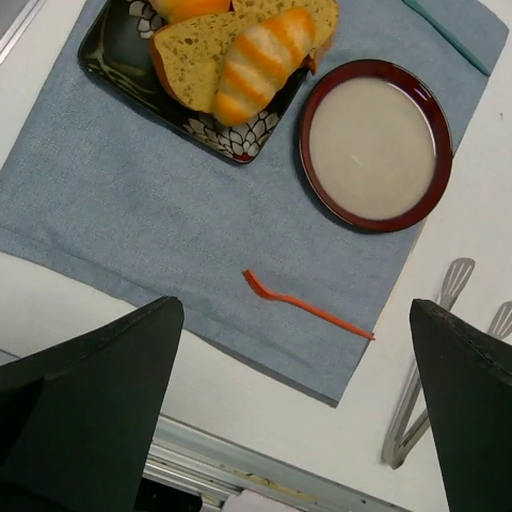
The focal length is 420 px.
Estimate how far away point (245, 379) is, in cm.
46.1
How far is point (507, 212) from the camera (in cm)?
58.1
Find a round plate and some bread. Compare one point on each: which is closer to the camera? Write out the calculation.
Round plate: pixel (387, 72), depth ~ 50.2 cm
Bread: pixel (273, 47), depth ~ 38.0 cm
Compare the depths: 38.0 < 50.2
Closer: bread
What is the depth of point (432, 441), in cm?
54.3
